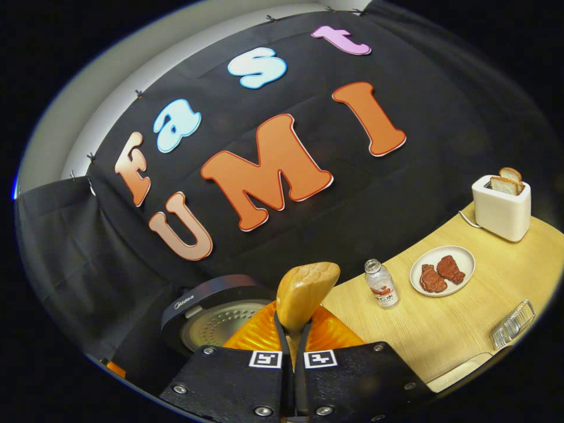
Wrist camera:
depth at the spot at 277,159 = 56 centimeters
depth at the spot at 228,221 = 64 centimeters
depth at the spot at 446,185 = 51 centimeters
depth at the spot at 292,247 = 64 centimeters
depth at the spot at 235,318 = 22 centimeters
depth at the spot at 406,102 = 45 centimeters
